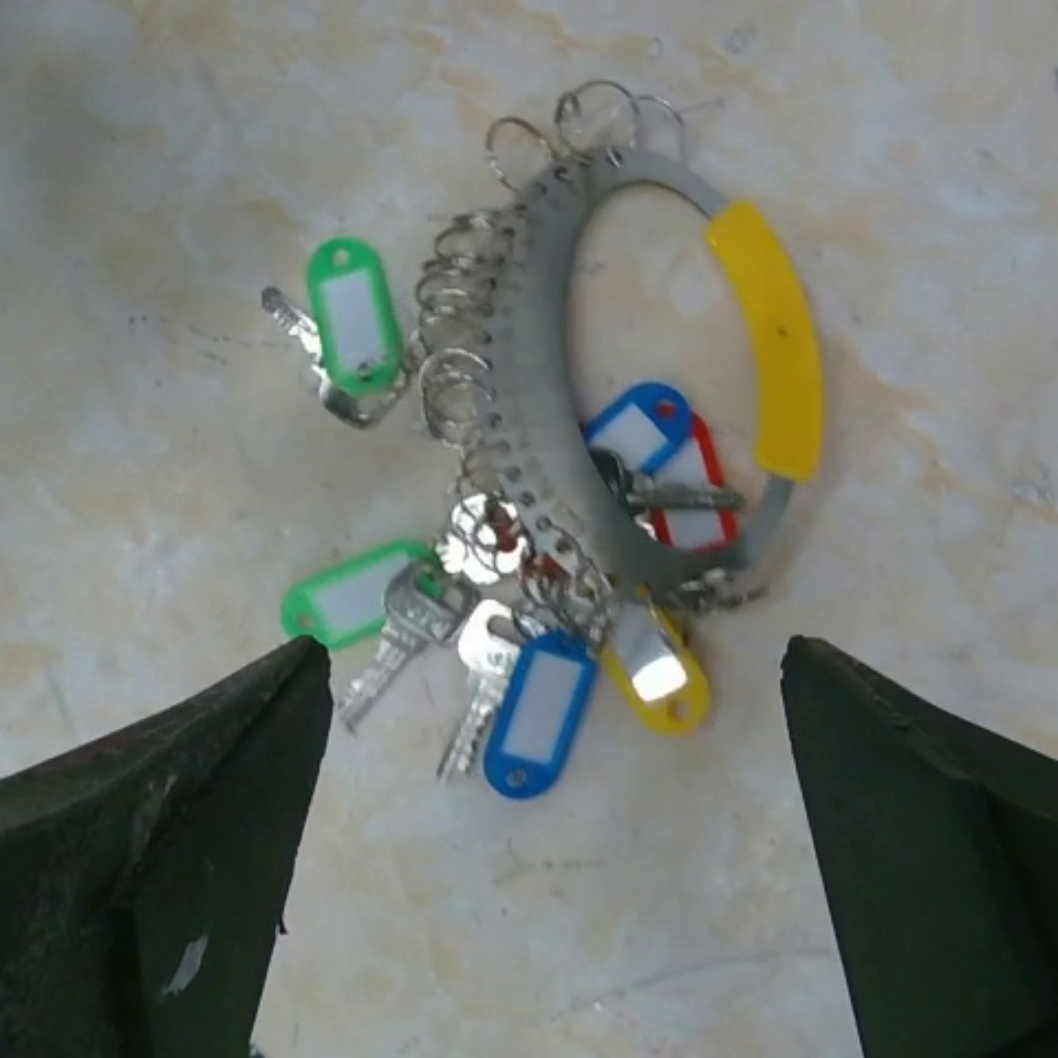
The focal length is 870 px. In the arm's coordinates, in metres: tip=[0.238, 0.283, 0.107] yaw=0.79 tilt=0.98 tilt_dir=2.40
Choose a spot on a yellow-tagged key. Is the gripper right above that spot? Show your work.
Yellow-tagged key: at (651, 666)
Spot straight below the gripper: (585, 644)
Error right in the picture ≈ 0.018 m
Error up in the picture ≈ -0.006 m
Picture right, in the arm's axes = (cos(yaw), sin(yaw)) = (cos(0.79), sin(0.79)) = (0.704, 0.710)
Picture up, in the arm's axes = (-sin(yaw), cos(yaw)) = (-0.710, 0.704)
Move = error right × picture right + error up × picture up = 0.018 × (0.704, 0.710) + (-0.006) × (-0.710, 0.704) = (0.017, 0.009) m
New position = tip + move = (0.238, 0.283) + (0.017, 0.009) = (0.255, 0.292) m
Length of the move = √(0.017² + 0.009²) = 0.019 m
Lined up (within 0.02 m)? 0.019 < 0.02, so yes
